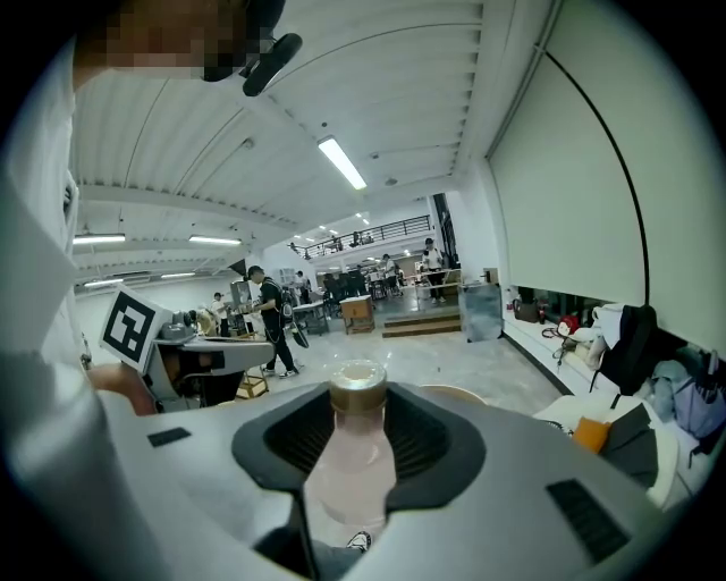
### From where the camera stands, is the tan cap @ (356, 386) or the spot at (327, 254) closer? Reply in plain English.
The closer one is the tan cap @ (356, 386).

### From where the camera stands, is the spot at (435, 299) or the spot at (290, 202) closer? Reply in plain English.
The closer one is the spot at (290, 202).

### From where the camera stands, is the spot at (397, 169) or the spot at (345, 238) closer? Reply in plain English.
The closer one is the spot at (397, 169).

